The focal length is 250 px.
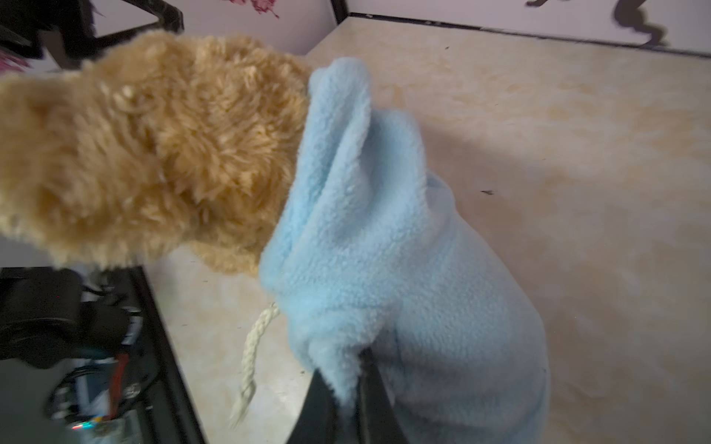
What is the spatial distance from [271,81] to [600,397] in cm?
31.6

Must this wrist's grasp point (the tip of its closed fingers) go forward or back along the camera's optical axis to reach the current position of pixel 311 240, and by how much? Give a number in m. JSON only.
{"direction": "back", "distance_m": 0.018}

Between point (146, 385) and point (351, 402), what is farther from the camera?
point (146, 385)

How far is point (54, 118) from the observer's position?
0.250 ft

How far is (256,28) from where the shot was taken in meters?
0.59

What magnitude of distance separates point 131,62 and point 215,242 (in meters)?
0.07

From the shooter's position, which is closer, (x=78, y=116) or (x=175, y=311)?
(x=78, y=116)

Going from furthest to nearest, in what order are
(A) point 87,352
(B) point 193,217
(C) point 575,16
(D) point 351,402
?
(C) point 575,16, (A) point 87,352, (B) point 193,217, (D) point 351,402

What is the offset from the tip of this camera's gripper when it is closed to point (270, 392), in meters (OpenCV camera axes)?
(-0.080, 0.135, 0.176)

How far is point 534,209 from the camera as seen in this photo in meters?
0.28

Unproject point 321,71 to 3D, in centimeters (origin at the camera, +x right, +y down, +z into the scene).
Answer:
(-0.9, -5.0, 9.6)

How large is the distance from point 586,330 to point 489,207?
0.14 m

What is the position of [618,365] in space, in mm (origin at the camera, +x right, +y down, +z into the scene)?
(225, 119, 205)

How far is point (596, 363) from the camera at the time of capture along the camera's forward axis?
209mm

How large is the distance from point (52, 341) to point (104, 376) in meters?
0.10

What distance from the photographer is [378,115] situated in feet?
0.30

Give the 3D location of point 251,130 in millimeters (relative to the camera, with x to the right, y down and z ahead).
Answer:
(-36, -29, 97)

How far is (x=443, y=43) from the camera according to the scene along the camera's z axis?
1.577 feet

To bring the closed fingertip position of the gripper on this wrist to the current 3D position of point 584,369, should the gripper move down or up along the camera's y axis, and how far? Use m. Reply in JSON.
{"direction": "down", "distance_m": 0.075}

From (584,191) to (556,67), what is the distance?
0.21 metres

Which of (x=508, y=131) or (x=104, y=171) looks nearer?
(x=104, y=171)

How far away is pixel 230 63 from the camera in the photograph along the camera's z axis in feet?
0.32

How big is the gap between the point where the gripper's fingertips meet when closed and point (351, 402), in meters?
0.03

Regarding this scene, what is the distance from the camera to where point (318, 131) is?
0.08m

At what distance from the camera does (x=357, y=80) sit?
0.08 metres

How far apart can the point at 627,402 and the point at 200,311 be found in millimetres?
446

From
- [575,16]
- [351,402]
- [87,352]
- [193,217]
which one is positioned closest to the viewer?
[351,402]
